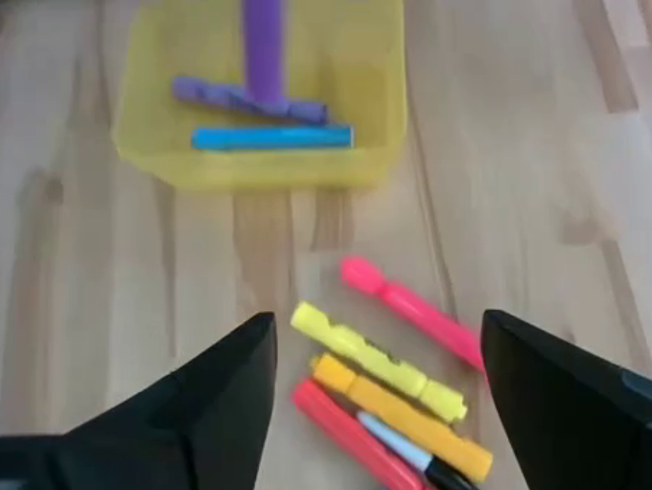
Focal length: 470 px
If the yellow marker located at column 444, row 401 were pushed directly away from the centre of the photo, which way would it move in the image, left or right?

Right

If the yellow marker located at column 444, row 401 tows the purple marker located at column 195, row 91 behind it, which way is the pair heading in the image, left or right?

Right

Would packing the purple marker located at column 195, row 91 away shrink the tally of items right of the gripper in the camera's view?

No

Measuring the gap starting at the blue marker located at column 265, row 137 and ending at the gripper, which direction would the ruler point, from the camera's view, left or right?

Right

